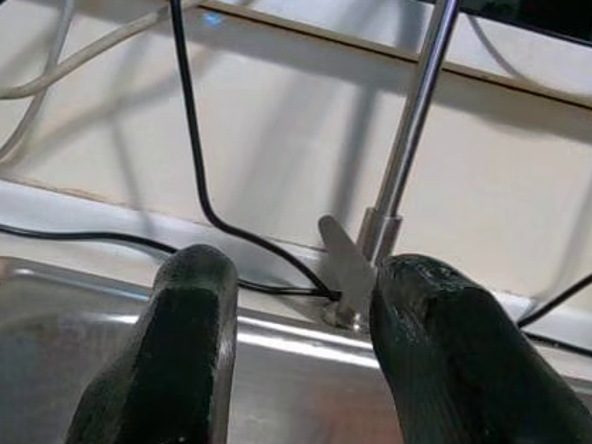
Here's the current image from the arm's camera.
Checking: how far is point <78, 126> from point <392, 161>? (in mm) 248mm
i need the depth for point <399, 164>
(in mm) 402mm
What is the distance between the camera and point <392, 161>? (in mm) 405mm
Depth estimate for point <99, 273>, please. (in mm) 402mm
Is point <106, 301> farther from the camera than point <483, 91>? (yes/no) No
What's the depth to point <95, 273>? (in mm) 400mm
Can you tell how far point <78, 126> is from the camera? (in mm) 438mm
